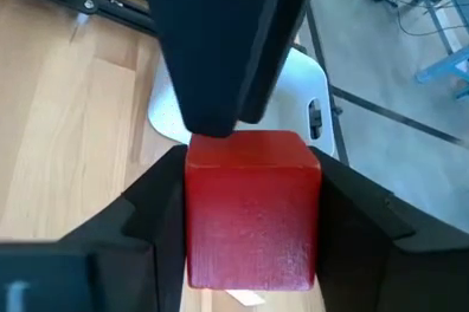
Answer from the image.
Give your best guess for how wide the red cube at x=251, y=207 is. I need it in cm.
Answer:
3
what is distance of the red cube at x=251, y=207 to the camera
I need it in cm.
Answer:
9
